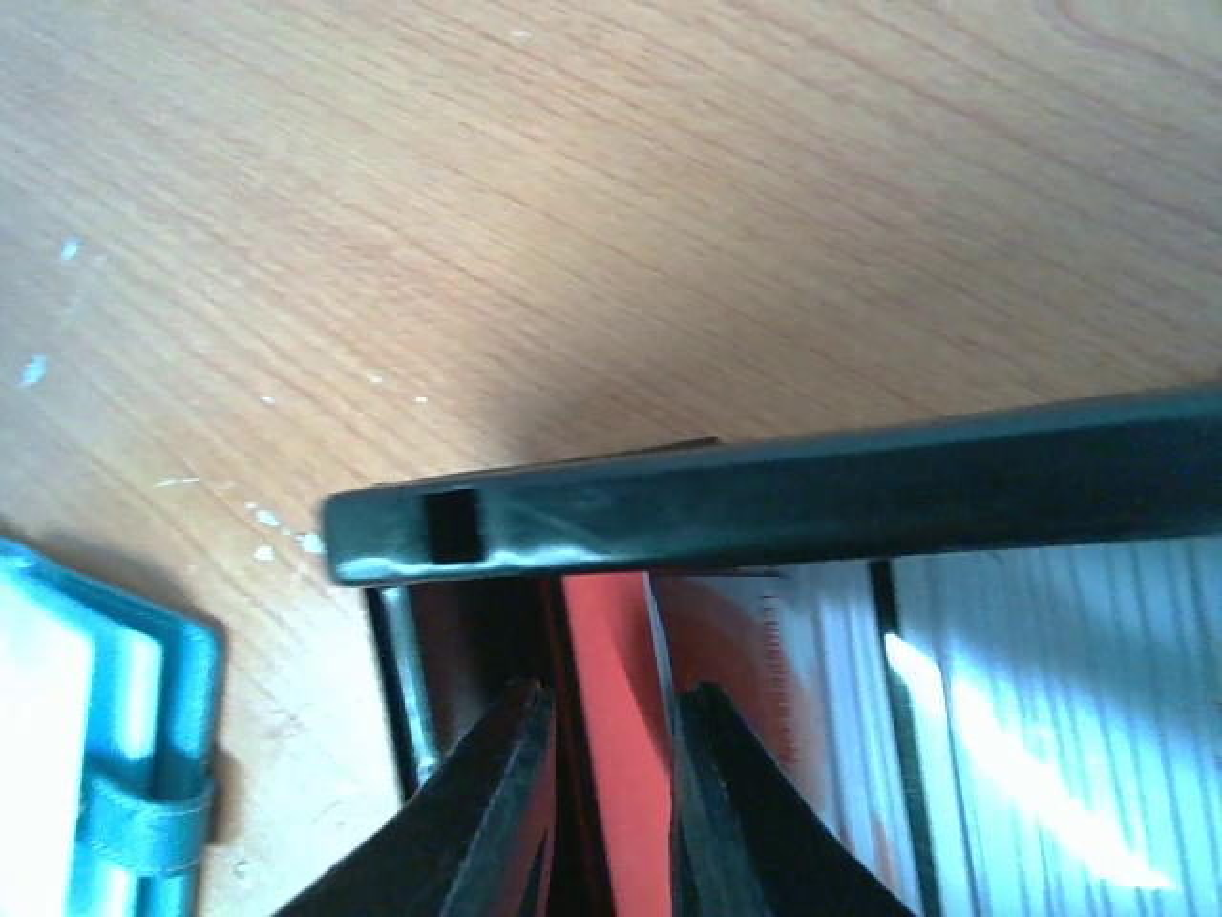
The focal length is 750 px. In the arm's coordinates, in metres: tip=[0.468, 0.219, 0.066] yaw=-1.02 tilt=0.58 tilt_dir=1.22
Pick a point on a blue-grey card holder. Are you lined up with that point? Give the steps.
Blue-grey card holder: pixel (146, 830)
Where the gripper would land: (686, 651)
Gap right in the picture ≈ -0.146 m
Gap up in the picture ≈ -0.064 m
Picture right, in the arm's axes = (cos(yaw), sin(yaw)) = (cos(-1.02), sin(-1.02)) = (0.523, -0.852)
Picture up, in the arm's axes = (-sin(yaw), cos(yaw)) = (0.852, 0.523)
Move = gap right × picture right + gap up × picture up = -0.146 × (0.523, -0.852) + (-0.064) × (0.852, 0.523) = (-0.131, 0.091) m
Goal = tip + move = (0.468, 0.219) + (-0.131, 0.091) = (0.337, 0.310) m
Distance to move = √((-0.131)² + 0.091²) = 0.160 m
Lined up (within 0.02 m)? 0.160 ≥ 0.02, so no
